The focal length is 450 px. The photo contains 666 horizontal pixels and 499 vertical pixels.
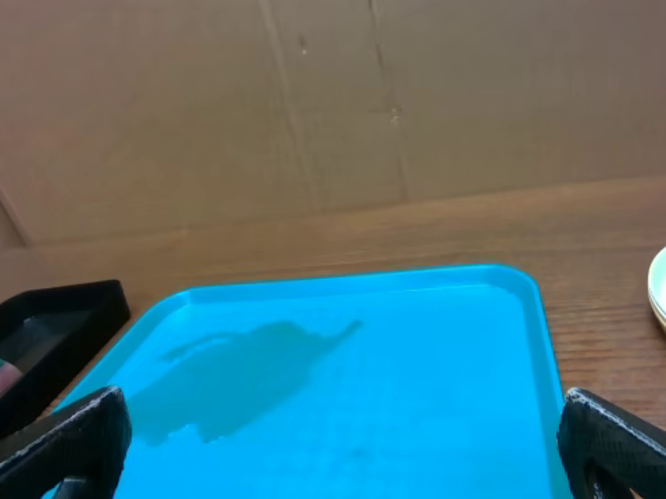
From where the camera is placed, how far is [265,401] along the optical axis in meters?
0.360

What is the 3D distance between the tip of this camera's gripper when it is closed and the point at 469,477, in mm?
208

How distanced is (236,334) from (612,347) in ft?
1.072

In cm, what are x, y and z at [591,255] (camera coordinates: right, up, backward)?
(24.5, -0.6, -41.9)

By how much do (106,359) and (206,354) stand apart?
10.4cm

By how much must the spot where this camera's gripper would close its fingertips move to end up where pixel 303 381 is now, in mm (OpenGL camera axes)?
(-26, -74, -274)

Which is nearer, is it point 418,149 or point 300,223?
point 418,149

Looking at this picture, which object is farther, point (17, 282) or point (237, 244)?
point (17, 282)

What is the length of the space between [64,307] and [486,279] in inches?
20.72

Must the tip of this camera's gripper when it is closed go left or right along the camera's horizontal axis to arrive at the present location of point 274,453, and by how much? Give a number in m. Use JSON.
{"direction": "left", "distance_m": 0.042}

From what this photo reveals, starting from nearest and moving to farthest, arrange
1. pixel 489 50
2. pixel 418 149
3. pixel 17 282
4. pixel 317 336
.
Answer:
pixel 317 336, pixel 489 50, pixel 418 149, pixel 17 282

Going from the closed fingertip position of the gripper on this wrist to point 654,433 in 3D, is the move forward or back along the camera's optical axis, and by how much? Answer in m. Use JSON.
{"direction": "back", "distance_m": 0.025}

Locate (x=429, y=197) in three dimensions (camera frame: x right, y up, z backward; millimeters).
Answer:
(137, 74, -635)

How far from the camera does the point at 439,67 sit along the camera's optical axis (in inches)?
21.76

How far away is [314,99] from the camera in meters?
0.620

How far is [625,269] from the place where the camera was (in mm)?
390

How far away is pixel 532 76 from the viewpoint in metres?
0.525

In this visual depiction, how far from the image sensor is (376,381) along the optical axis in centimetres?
34.7

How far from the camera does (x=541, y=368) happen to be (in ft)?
1.005

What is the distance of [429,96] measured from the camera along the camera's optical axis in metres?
0.572

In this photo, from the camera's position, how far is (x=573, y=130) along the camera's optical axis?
1.764 ft

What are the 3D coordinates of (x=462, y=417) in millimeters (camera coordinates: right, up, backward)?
(86, -112, -297)

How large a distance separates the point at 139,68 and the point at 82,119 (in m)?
0.161

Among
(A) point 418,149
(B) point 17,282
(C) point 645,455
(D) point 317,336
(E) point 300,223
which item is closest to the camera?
(C) point 645,455

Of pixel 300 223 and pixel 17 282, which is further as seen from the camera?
pixel 17 282

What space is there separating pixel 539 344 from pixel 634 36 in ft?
1.246

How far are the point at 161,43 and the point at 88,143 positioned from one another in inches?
9.67
